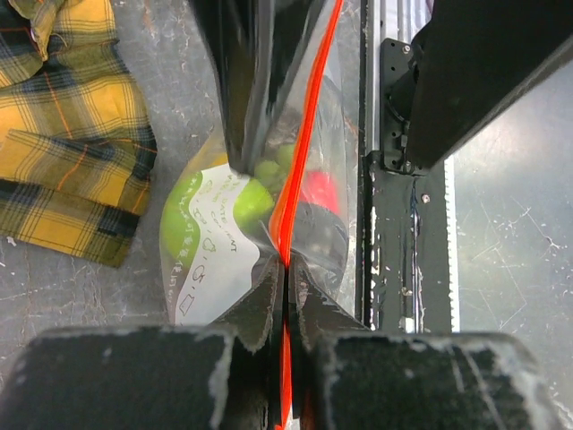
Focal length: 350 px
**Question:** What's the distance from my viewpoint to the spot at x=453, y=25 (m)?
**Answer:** 0.112

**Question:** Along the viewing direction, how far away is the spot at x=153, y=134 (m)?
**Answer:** 0.373

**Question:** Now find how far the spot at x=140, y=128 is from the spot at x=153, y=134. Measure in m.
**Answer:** 0.015

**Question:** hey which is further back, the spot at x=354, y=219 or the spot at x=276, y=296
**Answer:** spot at x=354, y=219

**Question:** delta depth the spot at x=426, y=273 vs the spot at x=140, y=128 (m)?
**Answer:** 0.073

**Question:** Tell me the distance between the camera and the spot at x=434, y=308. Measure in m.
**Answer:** 0.436

